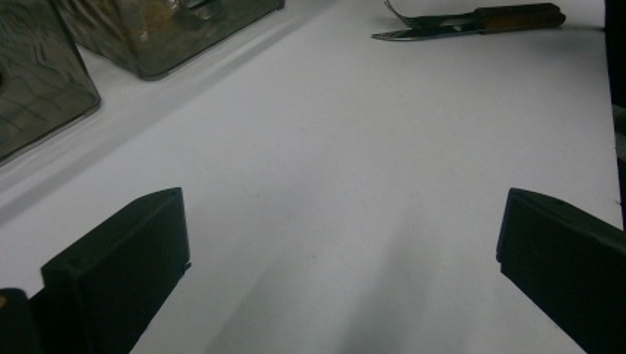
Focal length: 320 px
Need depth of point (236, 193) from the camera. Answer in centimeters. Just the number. 15
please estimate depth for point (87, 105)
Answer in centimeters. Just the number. 17
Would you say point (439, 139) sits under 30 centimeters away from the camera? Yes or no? Yes.
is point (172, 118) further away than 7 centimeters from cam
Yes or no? Yes.
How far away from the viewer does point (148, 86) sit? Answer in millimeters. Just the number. 195
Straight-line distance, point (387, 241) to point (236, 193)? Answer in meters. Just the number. 0.07
